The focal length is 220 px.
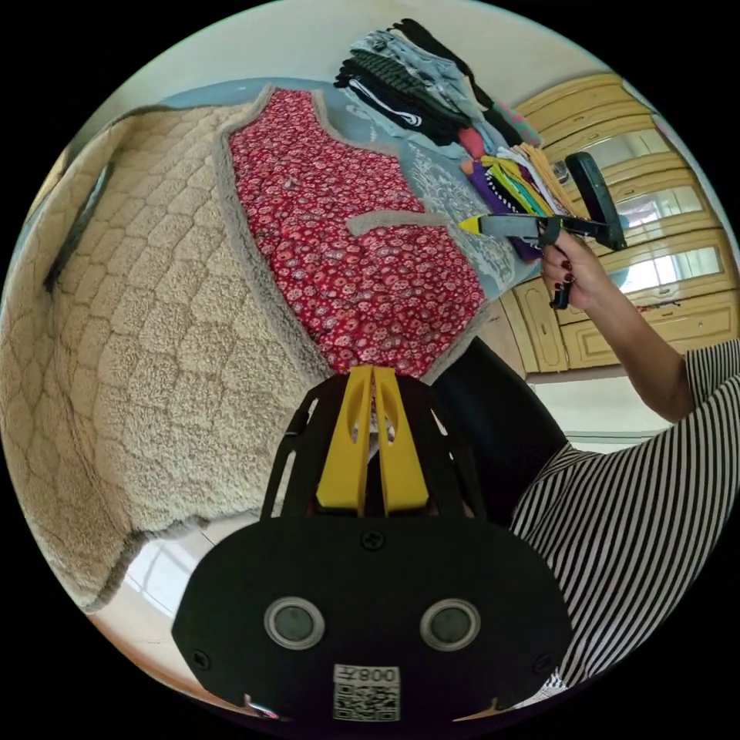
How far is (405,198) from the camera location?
0.308 meters

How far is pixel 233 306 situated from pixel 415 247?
10.28 inches

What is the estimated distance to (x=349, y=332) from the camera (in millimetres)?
245

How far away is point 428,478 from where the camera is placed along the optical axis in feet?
0.223

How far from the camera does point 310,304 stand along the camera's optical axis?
0.231 meters

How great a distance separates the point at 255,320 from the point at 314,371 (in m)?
0.088

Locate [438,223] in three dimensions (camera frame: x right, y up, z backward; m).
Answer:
(0.112, 0.266, -0.311)

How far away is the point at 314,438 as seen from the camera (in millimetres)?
80

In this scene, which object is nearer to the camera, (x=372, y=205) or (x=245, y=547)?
(x=245, y=547)

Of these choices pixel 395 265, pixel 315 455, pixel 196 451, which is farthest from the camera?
pixel 395 265

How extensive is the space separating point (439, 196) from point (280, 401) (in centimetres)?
63.5

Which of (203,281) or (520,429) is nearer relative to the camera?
(203,281)

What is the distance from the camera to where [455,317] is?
31.5 centimetres

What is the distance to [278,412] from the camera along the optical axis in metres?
0.211

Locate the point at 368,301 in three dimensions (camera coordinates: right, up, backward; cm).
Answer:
(-0.7, 9.4, -26.0)

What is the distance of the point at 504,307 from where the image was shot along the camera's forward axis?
1.674 m

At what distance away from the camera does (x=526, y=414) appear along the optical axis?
34.5 centimetres

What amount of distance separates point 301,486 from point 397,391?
2.39 inches

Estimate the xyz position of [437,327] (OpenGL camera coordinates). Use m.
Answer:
(0.091, 0.071, -0.300)

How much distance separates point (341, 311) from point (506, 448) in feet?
1.148

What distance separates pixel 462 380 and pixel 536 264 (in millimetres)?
735

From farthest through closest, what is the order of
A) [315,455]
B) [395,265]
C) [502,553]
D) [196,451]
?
[395,265] > [196,451] > [315,455] > [502,553]

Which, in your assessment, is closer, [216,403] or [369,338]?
[216,403]
